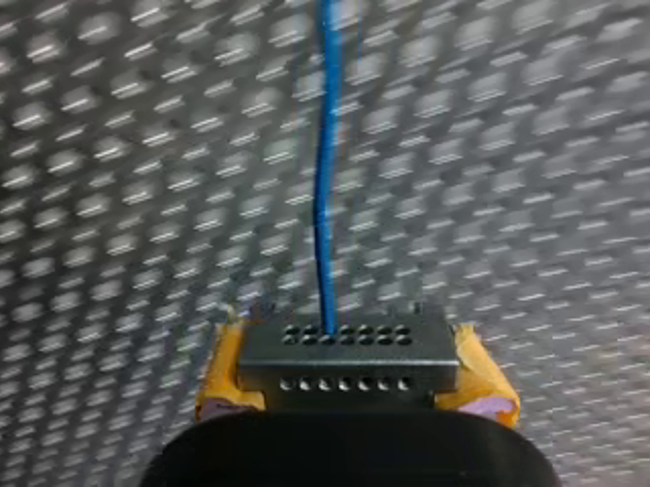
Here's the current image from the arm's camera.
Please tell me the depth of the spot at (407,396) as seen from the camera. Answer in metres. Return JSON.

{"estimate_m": 0.122}

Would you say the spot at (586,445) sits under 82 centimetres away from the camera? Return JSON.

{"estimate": true}

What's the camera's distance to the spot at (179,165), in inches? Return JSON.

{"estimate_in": 9.3}

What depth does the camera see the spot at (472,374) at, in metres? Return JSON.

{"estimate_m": 0.127}

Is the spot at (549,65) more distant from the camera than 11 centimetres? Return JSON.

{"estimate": true}

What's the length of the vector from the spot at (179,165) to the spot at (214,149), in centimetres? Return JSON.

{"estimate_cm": 1.5}

